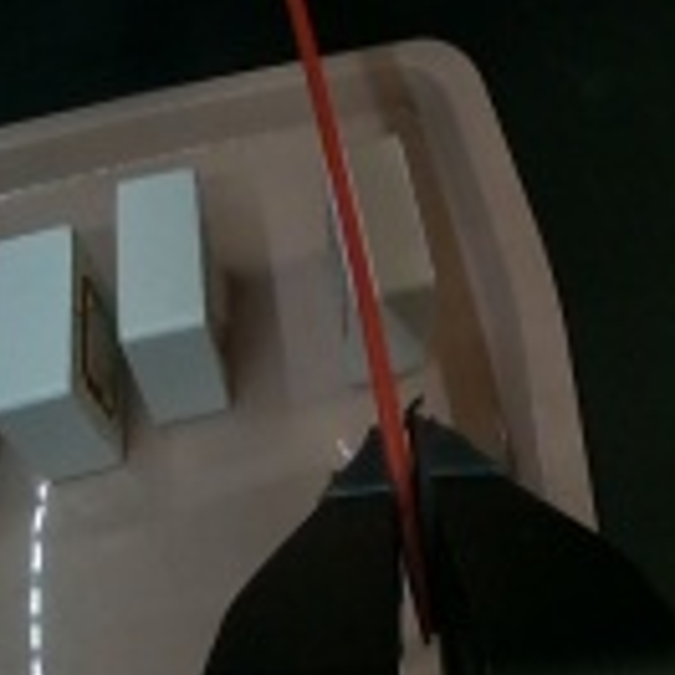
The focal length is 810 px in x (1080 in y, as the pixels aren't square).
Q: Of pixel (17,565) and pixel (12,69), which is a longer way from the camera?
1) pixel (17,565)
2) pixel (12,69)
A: 2)
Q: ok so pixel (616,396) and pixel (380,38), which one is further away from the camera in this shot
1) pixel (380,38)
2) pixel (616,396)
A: 1)
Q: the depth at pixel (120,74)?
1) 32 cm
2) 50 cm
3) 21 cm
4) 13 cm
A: 1)
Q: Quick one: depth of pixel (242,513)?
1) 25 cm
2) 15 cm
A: 1)
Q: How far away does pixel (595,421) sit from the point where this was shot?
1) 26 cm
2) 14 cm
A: 1)
